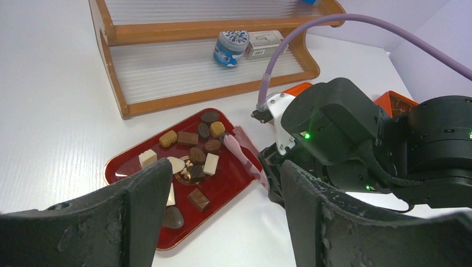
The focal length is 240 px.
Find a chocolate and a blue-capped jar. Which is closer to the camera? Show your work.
Chocolate: at (195, 197), depth ≈ 39.0 cm
Blue-capped jar: at (233, 39), depth ≈ 49.6 cm
Depths: 39.0 < 49.6
Closer: chocolate
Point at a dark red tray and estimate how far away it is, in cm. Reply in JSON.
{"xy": [221, 186], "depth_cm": 42.8}
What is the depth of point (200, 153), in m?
0.428
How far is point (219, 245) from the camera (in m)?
0.383
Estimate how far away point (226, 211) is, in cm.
41.2
